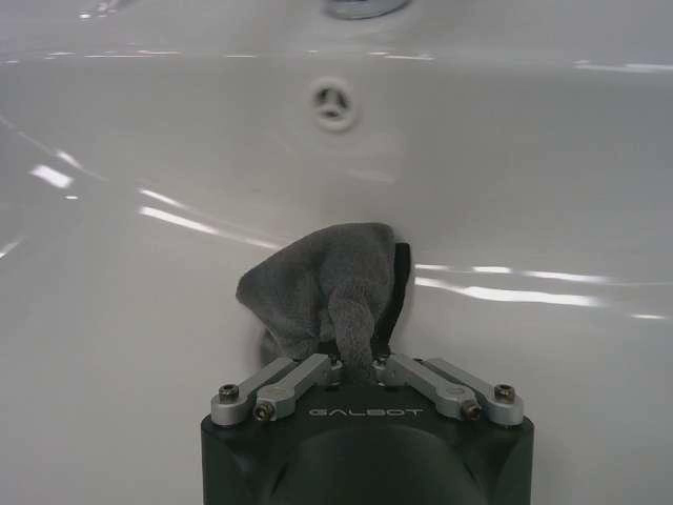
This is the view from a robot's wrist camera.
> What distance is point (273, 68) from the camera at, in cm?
21.7 cm
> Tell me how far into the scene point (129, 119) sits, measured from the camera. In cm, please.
27.7 cm
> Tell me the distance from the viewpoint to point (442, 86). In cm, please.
18.9 cm
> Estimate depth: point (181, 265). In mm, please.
292 mm
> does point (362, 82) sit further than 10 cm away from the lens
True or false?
true
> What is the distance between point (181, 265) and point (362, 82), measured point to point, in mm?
177 mm
